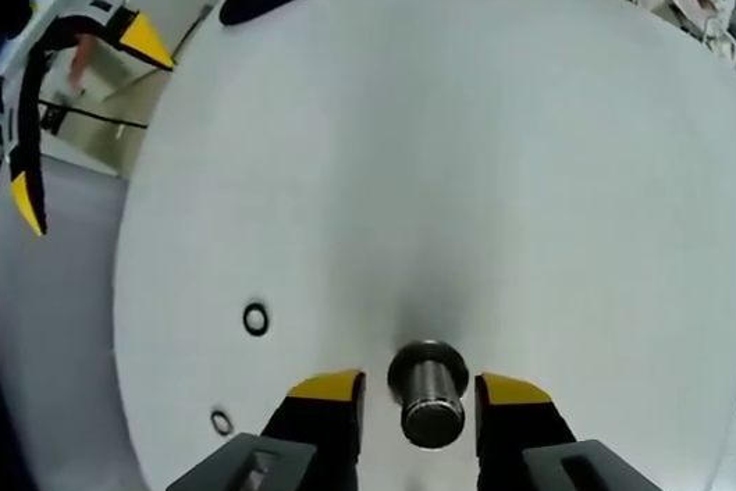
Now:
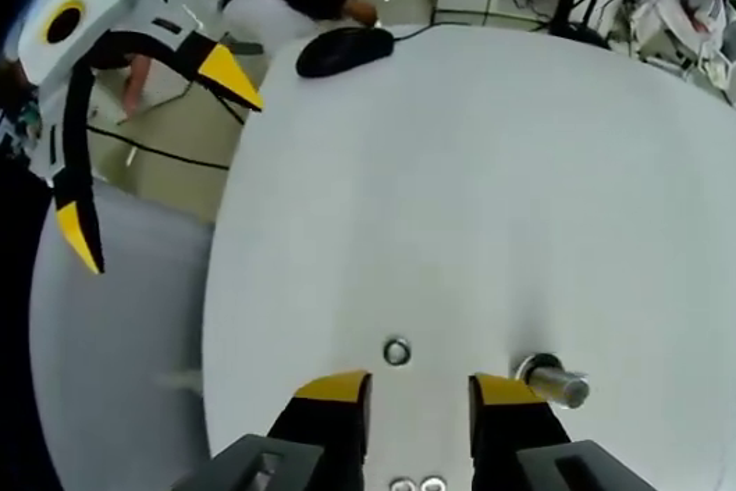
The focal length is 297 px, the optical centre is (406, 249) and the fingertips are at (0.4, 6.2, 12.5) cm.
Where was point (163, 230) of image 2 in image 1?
[94, 194]
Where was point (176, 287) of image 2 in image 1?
[98, 249]
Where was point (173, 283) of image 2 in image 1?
[96, 244]
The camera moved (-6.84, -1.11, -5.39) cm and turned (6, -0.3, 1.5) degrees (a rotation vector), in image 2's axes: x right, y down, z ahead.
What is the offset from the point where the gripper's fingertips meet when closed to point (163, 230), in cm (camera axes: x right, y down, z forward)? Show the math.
Match in image 1: (94, 194)
Lens distortion: too large to triangulate
Depth by eye ≈ 19.4 cm
Right of the camera ≈ -21.3 cm
Down from the camera ≈ -1.7 cm
From the fingertips = (right, down, depth) − fingertips = (-21.3, -1.7, 19.4) − (0.4, 6.2, 12.5) = (-21.7, -7.9, 6.9) cm
Would closing now pinch that exact spot? no
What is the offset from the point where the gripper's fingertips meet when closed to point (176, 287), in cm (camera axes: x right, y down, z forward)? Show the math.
Match in image 1: (98, 249)
Lens distortion: too large to triangulate
Depth by eye ≈ 20.7 cm
Right of the camera ≈ -20.9 cm
Down from the camera ≈ 3.5 cm
From the fingertips = (right, down, depth) − fingertips = (-20.9, 3.5, 20.7) − (0.4, 6.2, 12.5) = (-21.3, -2.7, 8.2) cm
Would closing now pinch that exact spot? no
